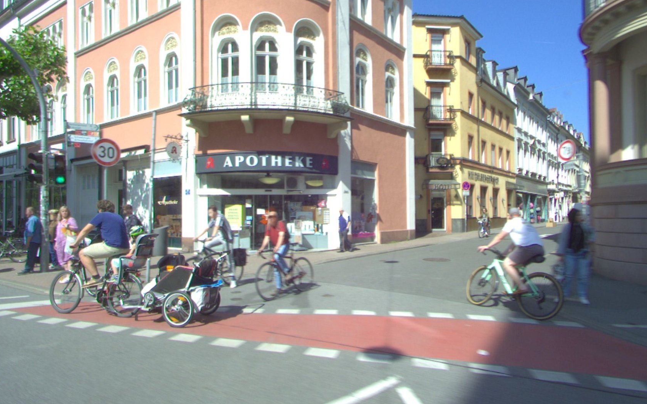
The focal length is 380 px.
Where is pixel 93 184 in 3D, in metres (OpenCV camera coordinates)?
(-11.83, -0.83, 19.47)

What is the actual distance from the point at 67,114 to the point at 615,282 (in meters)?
25.8

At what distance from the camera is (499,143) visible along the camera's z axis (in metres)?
31.1

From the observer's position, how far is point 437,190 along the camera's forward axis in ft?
82.2

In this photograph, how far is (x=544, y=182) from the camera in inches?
1656

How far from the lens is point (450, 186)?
80.6 feet

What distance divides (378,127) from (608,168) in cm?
1041

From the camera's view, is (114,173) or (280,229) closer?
(280,229)

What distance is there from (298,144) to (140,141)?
299 inches

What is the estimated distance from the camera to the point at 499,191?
3092 cm

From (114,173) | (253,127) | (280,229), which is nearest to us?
(280,229)

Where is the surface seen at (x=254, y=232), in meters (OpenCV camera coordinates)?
(-2.76, 1.15, 15.03)

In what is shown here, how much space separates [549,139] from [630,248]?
145ft

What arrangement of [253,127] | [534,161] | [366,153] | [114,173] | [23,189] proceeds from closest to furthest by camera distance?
[253,127]
[366,153]
[114,173]
[23,189]
[534,161]

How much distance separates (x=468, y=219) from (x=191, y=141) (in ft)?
61.9

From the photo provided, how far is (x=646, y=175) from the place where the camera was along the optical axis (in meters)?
7.76

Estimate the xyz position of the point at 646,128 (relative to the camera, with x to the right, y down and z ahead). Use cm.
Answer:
(782, -172, 903)

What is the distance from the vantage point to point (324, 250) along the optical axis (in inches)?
578

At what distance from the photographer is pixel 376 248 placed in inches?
617

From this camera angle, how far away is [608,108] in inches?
356

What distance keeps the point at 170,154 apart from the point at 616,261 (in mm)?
13980

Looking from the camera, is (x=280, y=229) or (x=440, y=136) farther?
(x=440, y=136)

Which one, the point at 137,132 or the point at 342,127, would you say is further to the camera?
the point at 137,132
